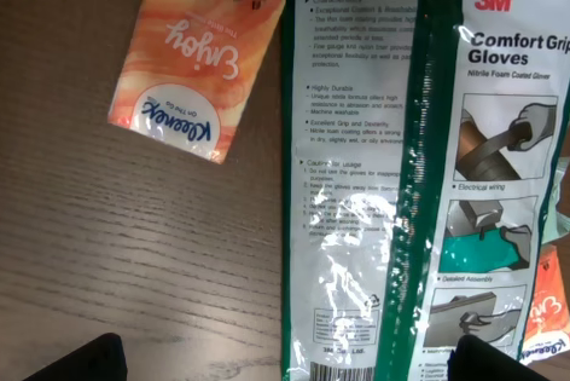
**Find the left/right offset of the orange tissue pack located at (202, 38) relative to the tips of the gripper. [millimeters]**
About 32mm left.

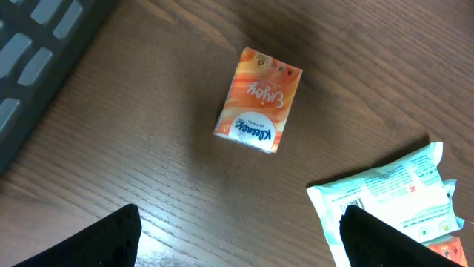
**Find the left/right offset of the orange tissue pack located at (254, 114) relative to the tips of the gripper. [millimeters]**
About 13mm right.

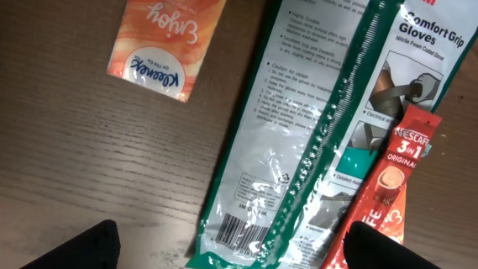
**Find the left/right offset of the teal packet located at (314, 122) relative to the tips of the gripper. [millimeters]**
About 59mm right.

